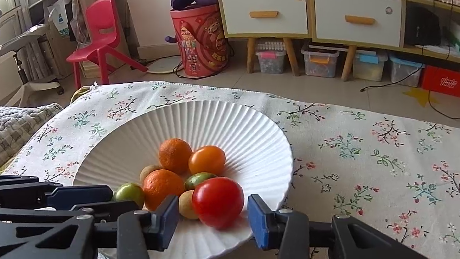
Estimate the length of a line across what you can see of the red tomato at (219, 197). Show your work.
Actual size ≈ 3.5 cm
Opposite edges: (206, 224), (229, 178)
Size in pixels = √((229 - 206)² + (224 - 178)²) = 51 px
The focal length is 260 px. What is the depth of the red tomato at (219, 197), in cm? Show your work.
Distance from the camera = focal length · actual size / size in pixels = 260 · 3.5 / 51 = 17.8 cm
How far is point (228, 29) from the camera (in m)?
1.094
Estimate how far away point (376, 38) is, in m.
0.837
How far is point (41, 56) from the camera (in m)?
1.704
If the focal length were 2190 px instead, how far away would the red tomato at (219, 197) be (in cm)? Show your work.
Distance from the camera = focal length · actual size / size in pixels = 2190 · 3.5 / 51 = 150.3 cm
